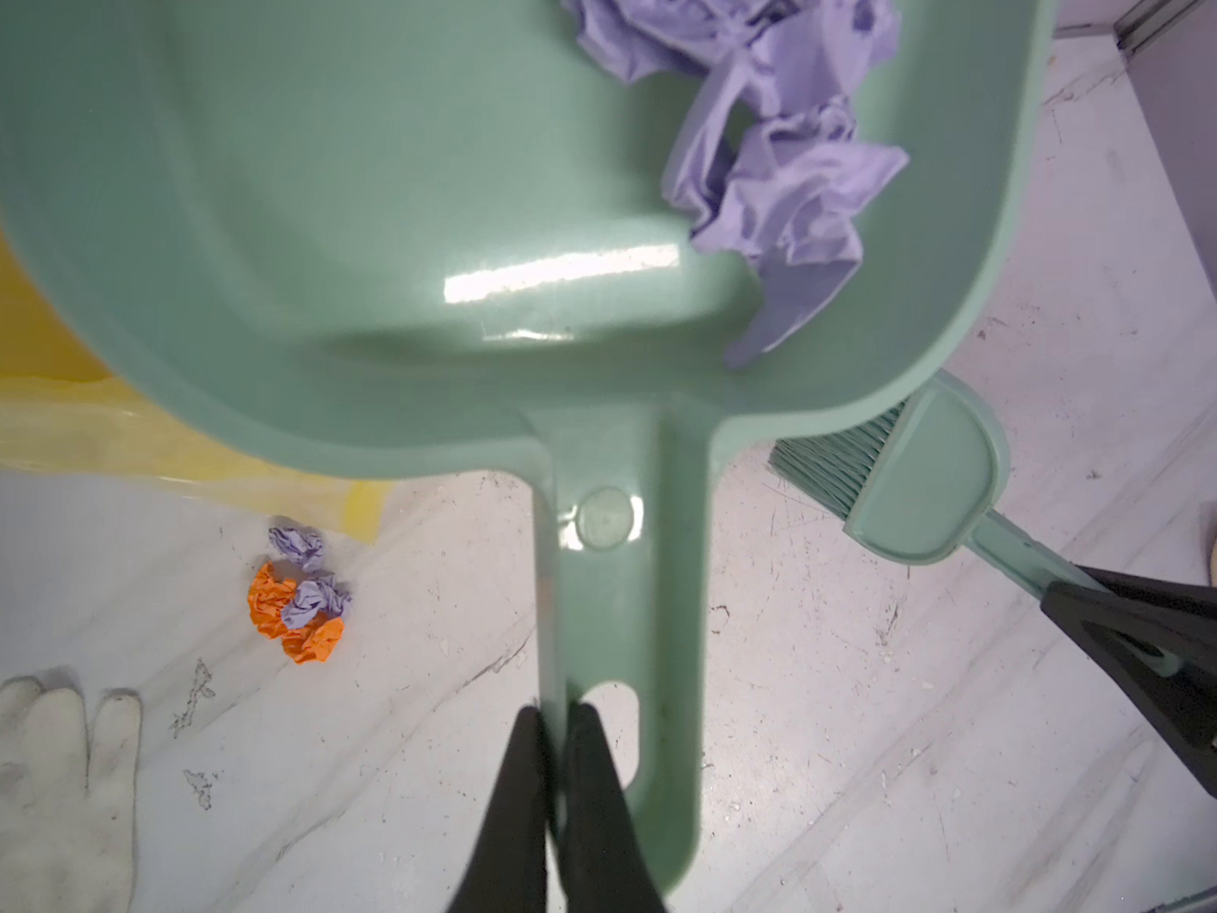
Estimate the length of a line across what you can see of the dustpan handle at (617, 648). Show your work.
True span ≈ 2.7 cm
Edges: (539, 650), (704, 646)
Span in pixels = √((704 - 539)² + (650 - 646)²) = 165 px
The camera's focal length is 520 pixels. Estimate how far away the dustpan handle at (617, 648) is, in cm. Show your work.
Distance = focal length · true span / span in pixels = 520 · 2.7 / 165 = 8.5 cm
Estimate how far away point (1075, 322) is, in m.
0.479
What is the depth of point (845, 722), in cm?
39.7
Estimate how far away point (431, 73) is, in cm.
8.1
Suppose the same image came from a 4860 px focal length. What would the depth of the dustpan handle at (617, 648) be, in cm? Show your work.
Distance = focal length · true span / span in pixels = 4860 · 2.7 / 165 = 79.5 cm
